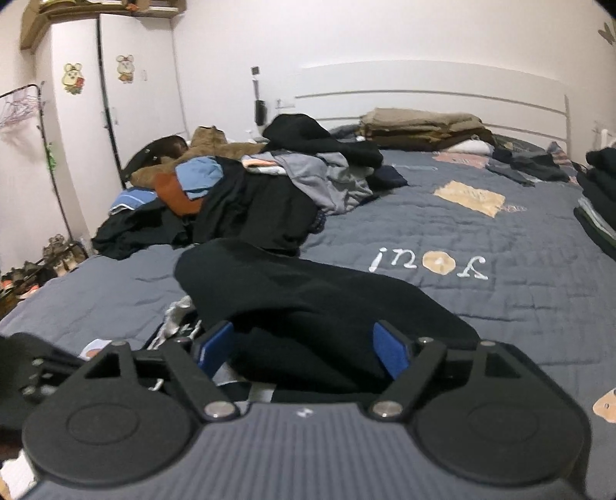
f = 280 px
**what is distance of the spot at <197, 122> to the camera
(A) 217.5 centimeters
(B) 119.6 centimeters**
(A)

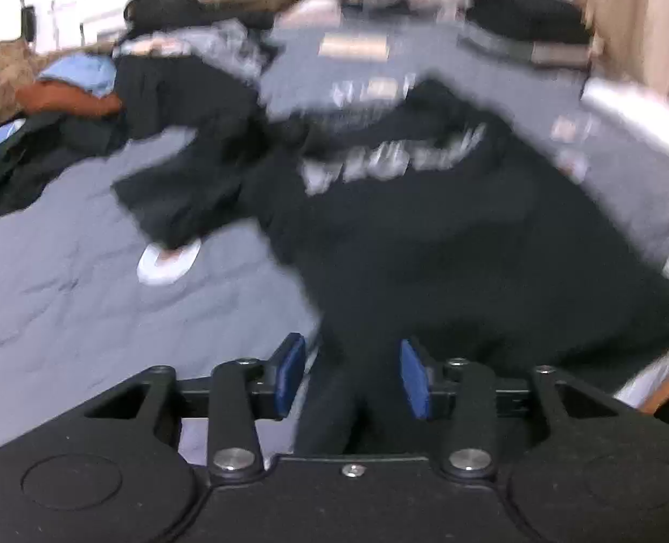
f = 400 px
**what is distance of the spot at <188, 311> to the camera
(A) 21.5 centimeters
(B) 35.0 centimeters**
(B)

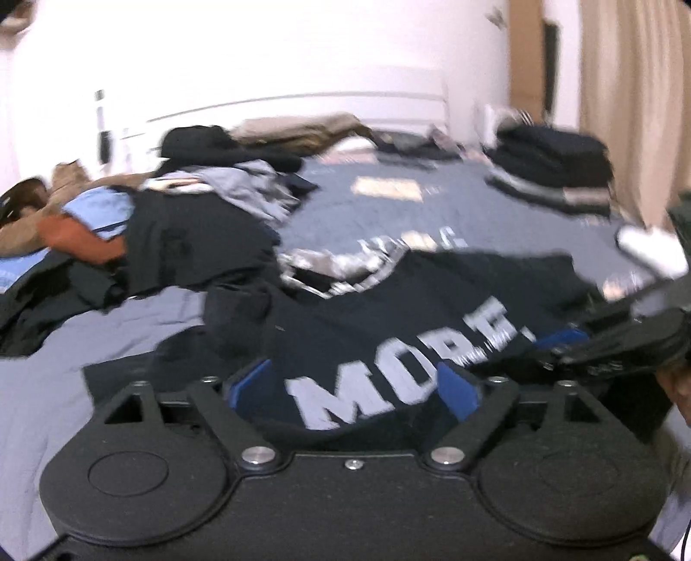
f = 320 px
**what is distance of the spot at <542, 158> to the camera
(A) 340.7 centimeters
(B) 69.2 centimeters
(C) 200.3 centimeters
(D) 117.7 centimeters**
(B)

